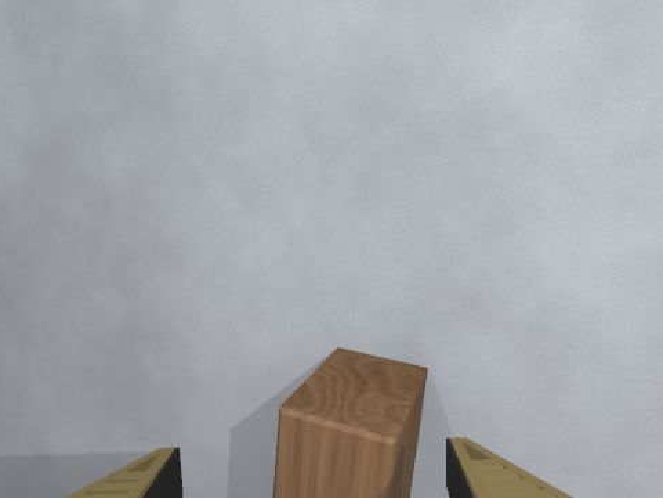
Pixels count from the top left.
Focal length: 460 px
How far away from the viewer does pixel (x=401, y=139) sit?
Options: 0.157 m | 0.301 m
0.157 m
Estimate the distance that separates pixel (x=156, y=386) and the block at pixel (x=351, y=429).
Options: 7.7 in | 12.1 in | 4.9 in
4.9 in
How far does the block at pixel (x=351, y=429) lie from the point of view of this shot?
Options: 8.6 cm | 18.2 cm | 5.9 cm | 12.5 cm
12.5 cm
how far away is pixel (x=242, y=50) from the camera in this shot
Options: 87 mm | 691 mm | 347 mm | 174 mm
174 mm
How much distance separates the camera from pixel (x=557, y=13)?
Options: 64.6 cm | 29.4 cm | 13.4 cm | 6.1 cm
13.4 cm
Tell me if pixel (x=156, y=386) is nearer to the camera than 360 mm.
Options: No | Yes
Yes
